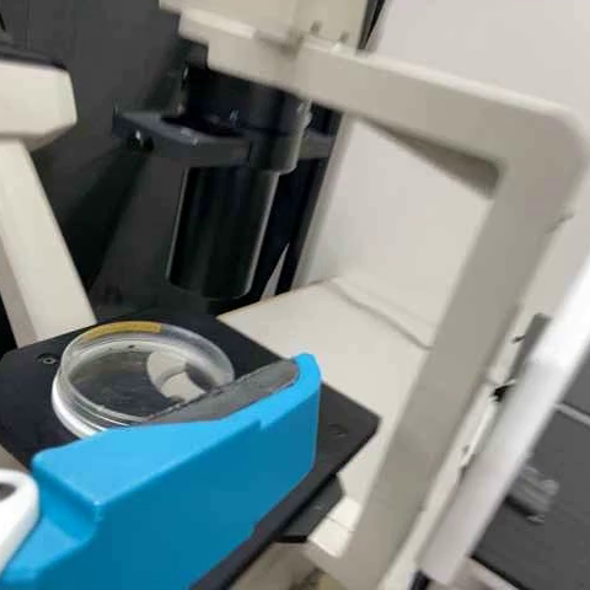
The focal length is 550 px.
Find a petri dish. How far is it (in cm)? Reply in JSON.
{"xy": [101, 369], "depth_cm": 28.9}
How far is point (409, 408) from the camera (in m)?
0.238
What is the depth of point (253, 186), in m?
0.273
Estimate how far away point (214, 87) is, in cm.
26.2
